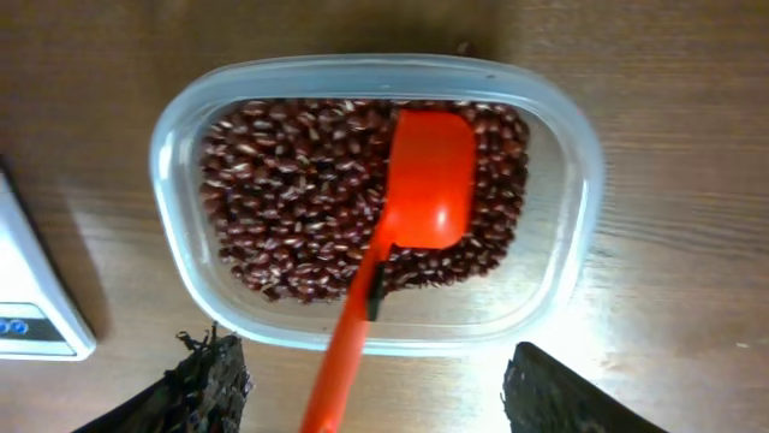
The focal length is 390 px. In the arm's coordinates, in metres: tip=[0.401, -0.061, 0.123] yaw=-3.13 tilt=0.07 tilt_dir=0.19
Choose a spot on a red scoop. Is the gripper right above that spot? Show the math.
Red scoop: pixel (428, 181)
Going straight down, the gripper lands at: (392, 242)
Offset right in the picture ≈ 0.013 m
Offset up in the picture ≈ 0.022 m
Picture right, in the arm's axes = (cos(yaw), sin(yaw)) = (cos(-3.13), sin(-3.13)) = (-1.000, -0.012)
Picture up, in the arm's axes = (-sin(yaw), cos(yaw)) = (0.012, -1.000)
Move = offset right · picture right + offset up · picture up = 0.013 · (-1.000, -0.012) + 0.022 · (0.012, -1.000) = (-0.013, -0.022) m
New position = tip + move = (0.401, -0.061) + (-0.013, -0.022) = (0.388, -0.083) m
Distance to move = √((-0.013)² + (-0.022)²) = 0.026 m
Lined up (within 0.02 m)? 0.026 ≥ 0.02, so no
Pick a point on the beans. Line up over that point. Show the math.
Beans: pixel (288, 191)
Going straight down, the gripper lands at: (392, 242)
Offset right in the picture ≈ -0.042 m
Offset up in the picture ≈ 0.013 m
Picture right, in the arm's axes = (cos(yaw), sin(yaw)) = (cos(-3.13), sin(-3.13)) = (-1.000, -0.012)
Picture up, in the arm's axes = (-sin(yaw), cos(yaw)) = (0.012, -1.000)
Move = offset right · picture right + offset up · picture up = -0.042 · (-1.000, -0.012) + 0.013 · (0.012, -1.000) = (0.042, -0.012) m
New position = tip + move = (0.401, -0.061) + (0.042, -0.012) = (0.443, -0.073) m
Distance to move = √(0.042² + (-0.012)²) = 0.044 m
Lined up before moving (within 0.02 m)? 0.044 ≥ 0.02, so no
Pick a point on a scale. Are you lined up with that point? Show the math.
Scale: pixel (29, 314)
Going straight down, the gripper lands at: (392, 242)
Offset right in the picture ≈ -0.243 m
Offset up in the picture ≈ -0.097 m
Picture right, in the arm's axes = (cos(yaw), sin(yaw)) = (cos(-3.13), sin(-3.13)) = (-1.000, -0.012)
Picture up, in the arm's axes = (-sin(yaw), cos(yaw)) = (0.012, -1.000)
Move = offset right · picture right + offset up · picture up = -0.243 · (-1.000, -0.012) + (-0.097) · (0.012, -1.000) = (0.242, 0.100) m
New position = tip + move = (0.401, -0.061) + (0.242, 0.100) = (0.643, 0.039) m
Distance to move = √(0.242² + 0.100²) = 0.262 m
Lined up (within 0.02 m)? 0.262 ≥ 0.02, so no
